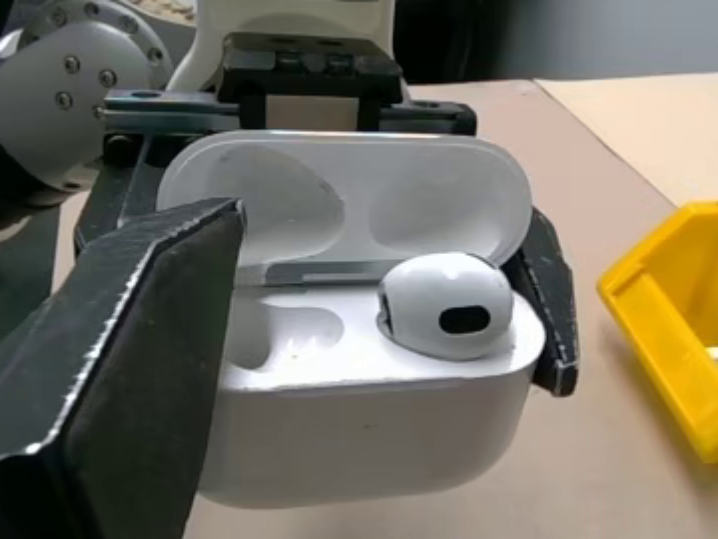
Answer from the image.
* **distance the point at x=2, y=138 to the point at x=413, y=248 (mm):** 171
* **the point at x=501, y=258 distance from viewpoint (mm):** 143
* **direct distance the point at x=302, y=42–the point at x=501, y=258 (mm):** 64
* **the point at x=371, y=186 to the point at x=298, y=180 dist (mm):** 13
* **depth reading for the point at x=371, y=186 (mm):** 138
